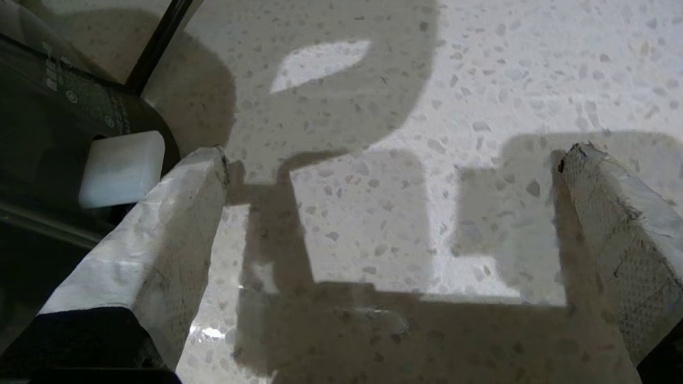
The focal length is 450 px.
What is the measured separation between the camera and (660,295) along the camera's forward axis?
0.262 ft

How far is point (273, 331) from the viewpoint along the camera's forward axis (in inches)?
5.24

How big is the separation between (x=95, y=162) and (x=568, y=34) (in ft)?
0.484

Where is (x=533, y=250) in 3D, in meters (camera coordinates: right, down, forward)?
(0.053, 0.016, 0.121)

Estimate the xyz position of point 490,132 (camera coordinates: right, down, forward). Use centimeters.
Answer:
(4.7, -1.8, 13.7)

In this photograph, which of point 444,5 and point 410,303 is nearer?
point 410,303

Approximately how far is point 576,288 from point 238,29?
0.509ft

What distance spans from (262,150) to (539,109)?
0.304ft

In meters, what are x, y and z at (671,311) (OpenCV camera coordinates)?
(0.059, 0.021, 0.077)

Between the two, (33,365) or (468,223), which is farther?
(468,223)

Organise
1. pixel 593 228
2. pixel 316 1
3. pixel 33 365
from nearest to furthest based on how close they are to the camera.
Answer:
pixel 33 365 < pixel 593 228 < pixel 316 1

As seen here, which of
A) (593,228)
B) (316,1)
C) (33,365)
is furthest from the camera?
(316,1)

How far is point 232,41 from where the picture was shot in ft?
0.594

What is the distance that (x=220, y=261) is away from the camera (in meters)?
0.146

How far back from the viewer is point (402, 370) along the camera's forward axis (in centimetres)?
12.0

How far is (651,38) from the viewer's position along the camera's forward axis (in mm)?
133

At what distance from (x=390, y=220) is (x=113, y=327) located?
8.3 cm

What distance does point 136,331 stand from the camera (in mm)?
77

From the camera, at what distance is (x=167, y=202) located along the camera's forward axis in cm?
10.0

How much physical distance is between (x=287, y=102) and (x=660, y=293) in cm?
12.5

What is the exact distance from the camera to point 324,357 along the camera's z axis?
127 mm

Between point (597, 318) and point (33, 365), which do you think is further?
point (597, 318)

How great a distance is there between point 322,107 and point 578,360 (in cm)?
10.9
